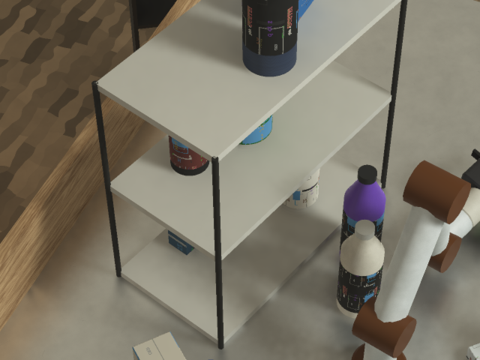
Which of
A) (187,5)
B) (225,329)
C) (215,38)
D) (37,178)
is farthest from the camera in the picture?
(37,178)

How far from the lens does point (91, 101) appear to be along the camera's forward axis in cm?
354.1

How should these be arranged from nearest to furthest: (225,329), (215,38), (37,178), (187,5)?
(215,38) → (225,329) → (187,5) → (37,178)

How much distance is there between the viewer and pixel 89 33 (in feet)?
12.20

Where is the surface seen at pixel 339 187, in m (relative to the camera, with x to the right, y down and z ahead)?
(0.170, 0.012, 2.254)

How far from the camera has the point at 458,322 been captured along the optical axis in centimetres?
208.3

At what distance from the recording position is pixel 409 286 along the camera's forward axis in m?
1.86

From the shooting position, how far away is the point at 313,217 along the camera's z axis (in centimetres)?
220.9

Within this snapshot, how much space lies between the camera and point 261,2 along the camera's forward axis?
1720 mm

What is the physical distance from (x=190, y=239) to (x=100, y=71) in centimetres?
178.0

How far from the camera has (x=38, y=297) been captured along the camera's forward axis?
6.957 ft

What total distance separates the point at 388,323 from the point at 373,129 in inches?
21.90

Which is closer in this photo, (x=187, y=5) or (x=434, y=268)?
(x=434, y=268)

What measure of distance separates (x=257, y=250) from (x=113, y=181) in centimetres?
30.8

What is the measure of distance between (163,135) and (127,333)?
42.8 centimetres

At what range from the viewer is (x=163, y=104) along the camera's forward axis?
1.79 meters

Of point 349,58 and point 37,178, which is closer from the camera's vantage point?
point 349,58

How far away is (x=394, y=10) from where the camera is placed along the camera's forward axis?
100.98 inches

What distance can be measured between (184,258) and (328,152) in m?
0.32

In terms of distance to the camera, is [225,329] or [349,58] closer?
[225,329]

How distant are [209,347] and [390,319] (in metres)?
0.32

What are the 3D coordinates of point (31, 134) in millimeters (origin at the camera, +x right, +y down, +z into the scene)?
(-551, -120, 3463)

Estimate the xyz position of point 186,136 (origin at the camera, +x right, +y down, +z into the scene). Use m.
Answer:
(-0.071, -0.057, 1.747)
